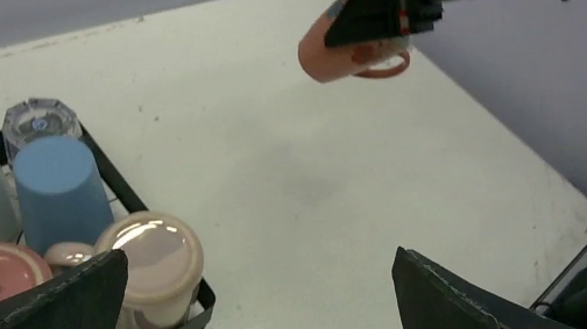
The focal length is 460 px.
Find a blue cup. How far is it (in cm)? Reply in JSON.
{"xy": [62, 198], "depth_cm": 35.1}
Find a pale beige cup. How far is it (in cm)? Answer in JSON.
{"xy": [163, 250], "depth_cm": 35.1}
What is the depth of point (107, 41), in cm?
67.3
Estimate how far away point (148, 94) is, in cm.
63.3
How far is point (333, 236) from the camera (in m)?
0.575
